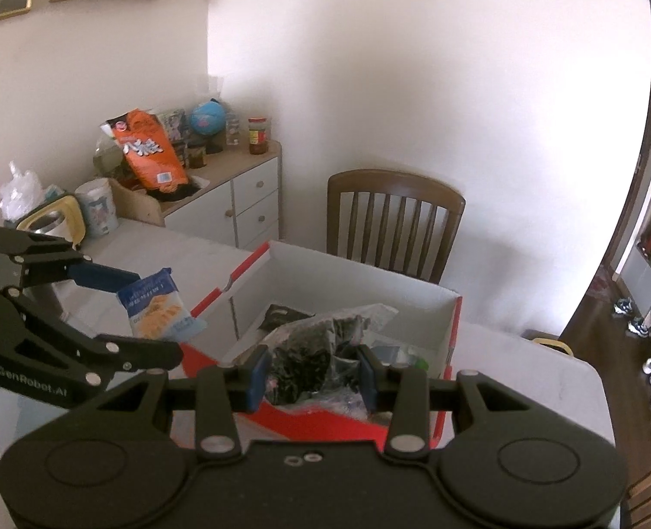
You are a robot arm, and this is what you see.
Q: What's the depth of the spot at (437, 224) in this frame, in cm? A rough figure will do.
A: 104
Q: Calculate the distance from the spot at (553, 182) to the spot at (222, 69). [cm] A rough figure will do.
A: 127
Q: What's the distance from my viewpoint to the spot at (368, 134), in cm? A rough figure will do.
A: 102
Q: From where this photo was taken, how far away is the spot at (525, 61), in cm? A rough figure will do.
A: 68
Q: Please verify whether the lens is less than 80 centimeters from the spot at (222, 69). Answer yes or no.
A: No
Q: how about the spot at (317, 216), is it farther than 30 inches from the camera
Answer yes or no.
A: Yes
